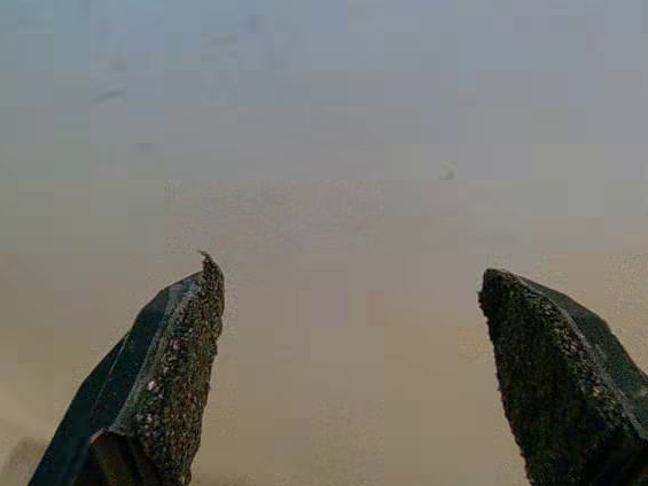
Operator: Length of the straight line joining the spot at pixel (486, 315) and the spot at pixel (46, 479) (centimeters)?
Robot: 9.3 cm
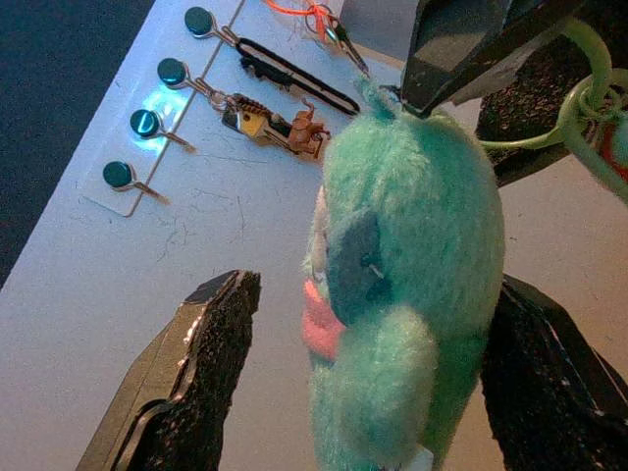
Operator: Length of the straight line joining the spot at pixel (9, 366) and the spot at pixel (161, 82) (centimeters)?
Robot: 20.9 cm
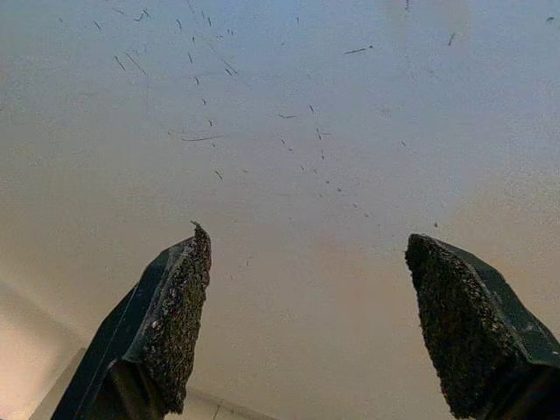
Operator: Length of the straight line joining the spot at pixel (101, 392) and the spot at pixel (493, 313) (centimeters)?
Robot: 7.9 cm
